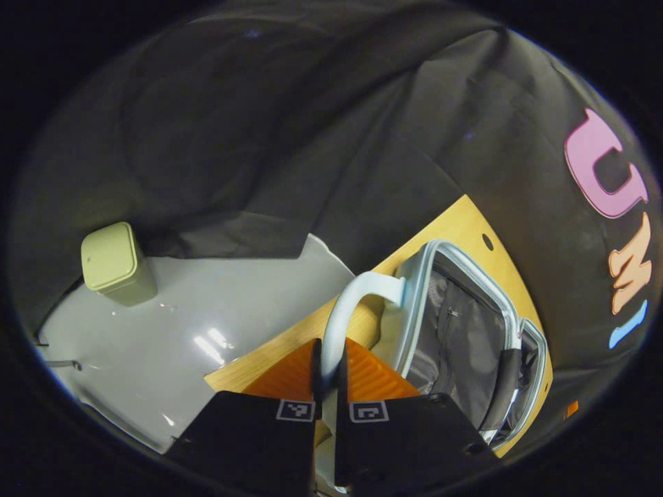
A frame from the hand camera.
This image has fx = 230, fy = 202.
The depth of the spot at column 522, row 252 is 51.1 centimeters.
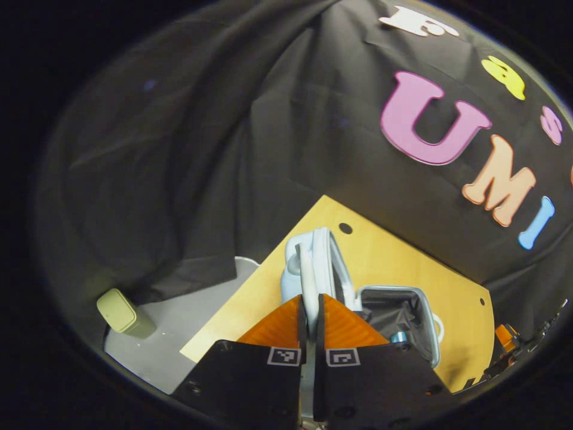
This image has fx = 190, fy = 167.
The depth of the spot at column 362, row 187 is 65.3 centimeters.
